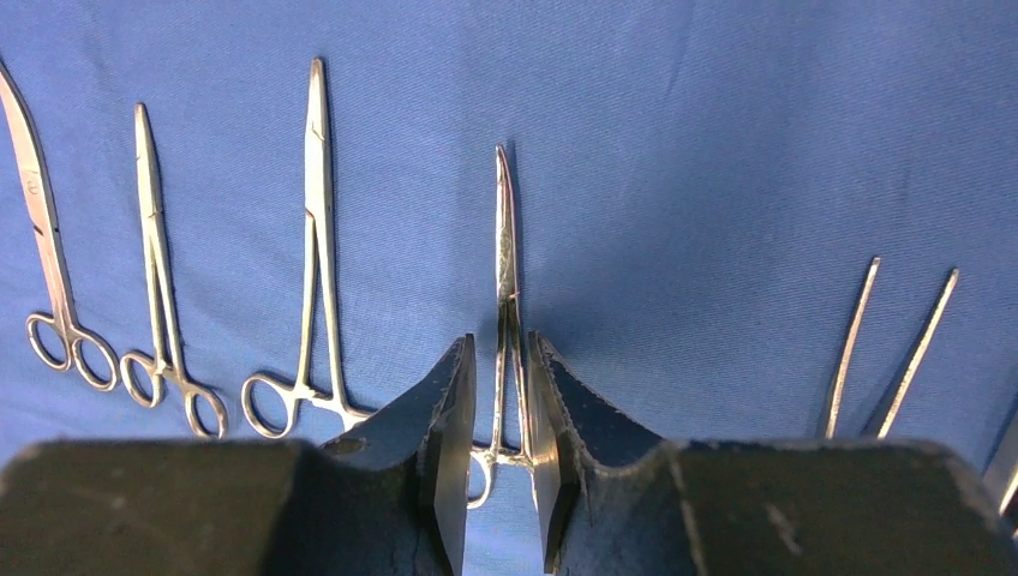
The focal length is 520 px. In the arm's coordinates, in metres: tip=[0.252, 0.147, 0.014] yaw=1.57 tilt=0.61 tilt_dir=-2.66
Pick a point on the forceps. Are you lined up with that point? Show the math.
Forceps: pixel (508, 240)
Spot straight below the gripper: (506, 341)
Error right in the image ≈ 0.001 m
Error up in the image ≈ 0.031 m
Image right, in the arm's axes = (cos(yaw), sin(yaw)) = (cos(1.57), sin(1.57)) = (0.001, 1.000)
Image up, in the arm's axes = (-sin(yaw), cos(yaw)) = (-1.000, 0.001)
Move = error right · image right + error up · image up = 0.001 · (0.001, 1.000) + 0.031 · (-1.000, 0.001) = (-0.031, 0.001) m
Goal = tip + move = (0.252, 0.147) + (-0.031, 0.001) = (0.221, 0.148) m
Length of the move = √((-0.031)² + 0.001²) = 0.031 m
Lined up (within 0.02 m)? 0.031 ≥ 0.02, so no
